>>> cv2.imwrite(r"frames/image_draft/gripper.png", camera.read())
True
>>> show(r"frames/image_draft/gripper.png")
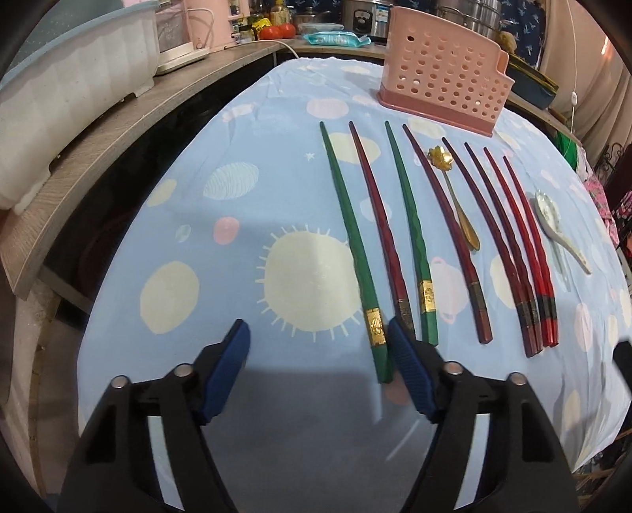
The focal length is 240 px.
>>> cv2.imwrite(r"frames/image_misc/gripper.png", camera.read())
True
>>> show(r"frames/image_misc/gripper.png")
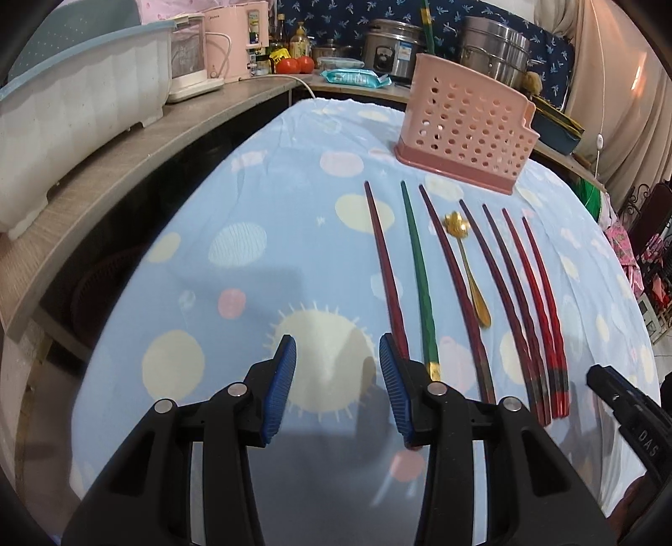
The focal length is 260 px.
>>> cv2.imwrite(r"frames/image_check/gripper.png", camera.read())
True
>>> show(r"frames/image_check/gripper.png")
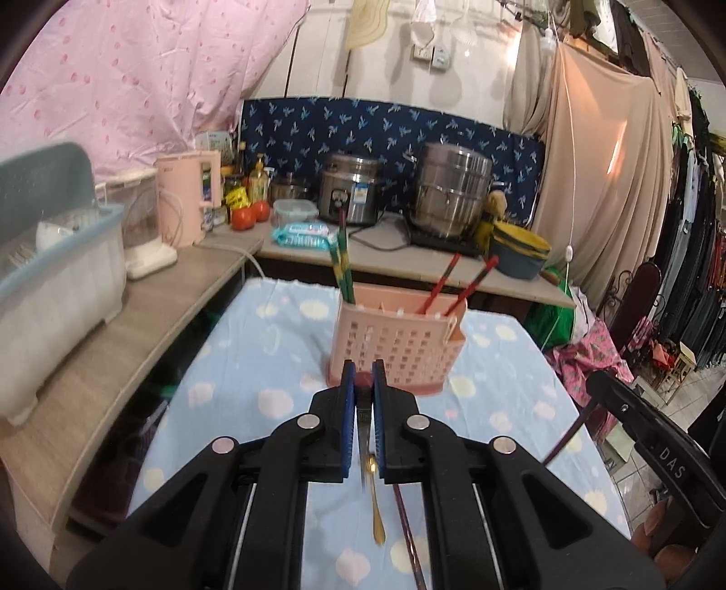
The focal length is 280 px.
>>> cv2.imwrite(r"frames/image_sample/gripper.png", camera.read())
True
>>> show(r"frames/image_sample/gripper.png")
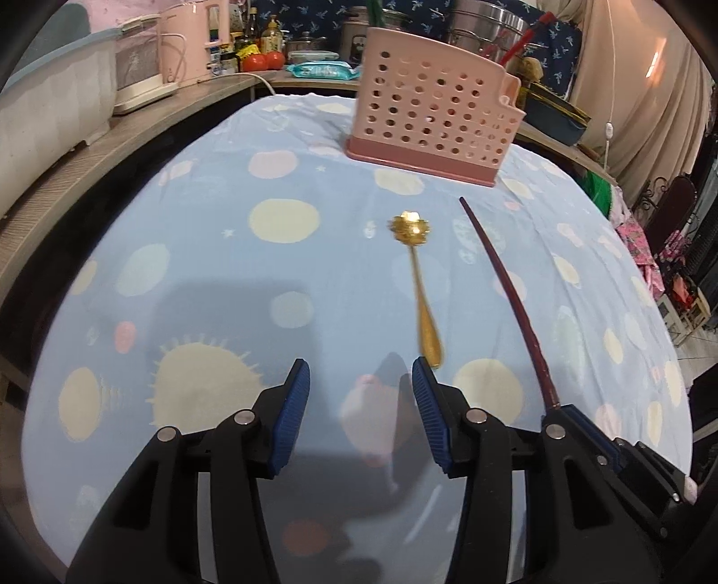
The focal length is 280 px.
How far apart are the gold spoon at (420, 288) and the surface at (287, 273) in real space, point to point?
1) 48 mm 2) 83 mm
2) 83 mm
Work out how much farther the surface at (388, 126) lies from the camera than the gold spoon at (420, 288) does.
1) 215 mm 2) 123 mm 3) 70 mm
3) 70 mm
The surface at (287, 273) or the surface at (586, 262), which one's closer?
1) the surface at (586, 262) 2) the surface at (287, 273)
2) the surface at (287, 273)
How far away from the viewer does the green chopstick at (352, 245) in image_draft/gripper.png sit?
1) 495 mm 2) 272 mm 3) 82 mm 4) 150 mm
4) 150 mm
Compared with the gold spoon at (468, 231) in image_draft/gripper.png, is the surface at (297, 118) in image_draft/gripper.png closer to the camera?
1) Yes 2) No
2) No
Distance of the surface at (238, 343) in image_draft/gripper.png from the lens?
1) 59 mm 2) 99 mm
2) 99 mm
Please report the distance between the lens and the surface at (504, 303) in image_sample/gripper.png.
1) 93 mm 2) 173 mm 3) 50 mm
2) 173 mm
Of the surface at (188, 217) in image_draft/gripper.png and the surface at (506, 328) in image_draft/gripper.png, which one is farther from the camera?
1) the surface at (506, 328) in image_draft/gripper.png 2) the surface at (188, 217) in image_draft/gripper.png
2) the surface at (188, 217) in image_draft/gripper.png
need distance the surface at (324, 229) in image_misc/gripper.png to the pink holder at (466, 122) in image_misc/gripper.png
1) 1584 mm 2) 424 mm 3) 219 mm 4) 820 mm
3) 219 mm
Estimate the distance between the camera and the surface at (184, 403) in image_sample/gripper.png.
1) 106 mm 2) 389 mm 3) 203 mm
1) 106 mm
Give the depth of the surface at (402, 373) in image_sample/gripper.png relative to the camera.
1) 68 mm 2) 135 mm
2) 135 mm
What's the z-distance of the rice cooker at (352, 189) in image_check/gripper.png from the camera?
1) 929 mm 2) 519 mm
1) 929 mm
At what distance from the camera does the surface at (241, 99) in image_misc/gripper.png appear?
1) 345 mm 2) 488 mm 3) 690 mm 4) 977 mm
1) 345 mm
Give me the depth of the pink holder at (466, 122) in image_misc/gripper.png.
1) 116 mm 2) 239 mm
2) 239 mm
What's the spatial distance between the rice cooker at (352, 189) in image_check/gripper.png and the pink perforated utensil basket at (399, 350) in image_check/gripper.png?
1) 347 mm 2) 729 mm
2) 729 mm
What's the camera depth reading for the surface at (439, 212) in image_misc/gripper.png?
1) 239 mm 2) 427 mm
1) 239 mm
